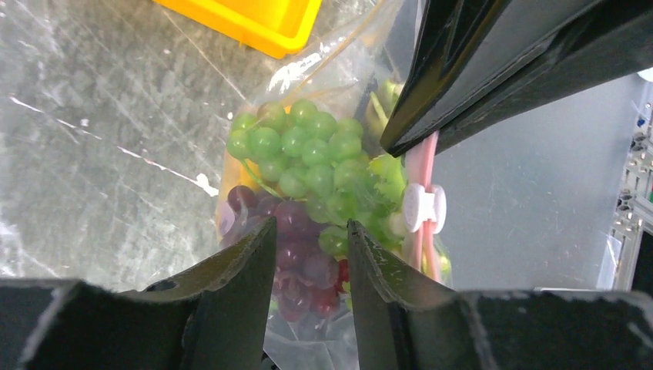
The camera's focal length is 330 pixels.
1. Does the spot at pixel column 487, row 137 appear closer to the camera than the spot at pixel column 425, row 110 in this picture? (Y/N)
N
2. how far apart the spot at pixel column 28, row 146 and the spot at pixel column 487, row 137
The distance of the spot at pixel column 28, row 146 from the spot at pixel column 487, row 137 is about 56 centimeters.
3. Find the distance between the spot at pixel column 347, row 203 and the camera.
The camera sees the spot at pixel column 347, row 203 at a depth of 15 centimeters.
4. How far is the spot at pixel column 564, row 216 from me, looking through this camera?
The image puts the spot at pixel column 564, row 216 at a depth of 54 centimeters.
